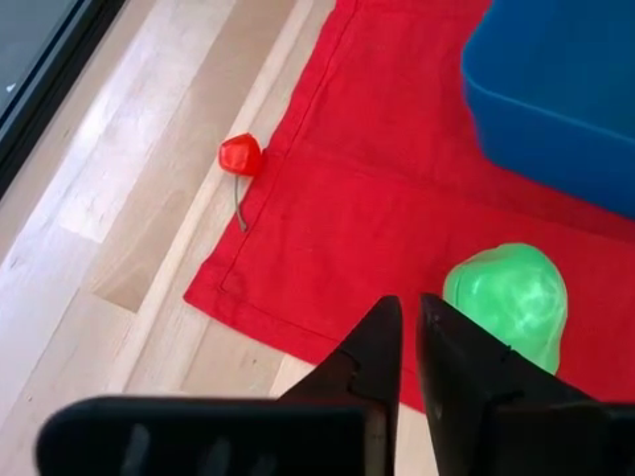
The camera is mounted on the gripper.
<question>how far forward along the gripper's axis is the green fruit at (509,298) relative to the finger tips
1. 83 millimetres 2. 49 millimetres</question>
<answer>2</answer>
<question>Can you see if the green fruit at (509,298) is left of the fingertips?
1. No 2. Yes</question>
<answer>1</answer>
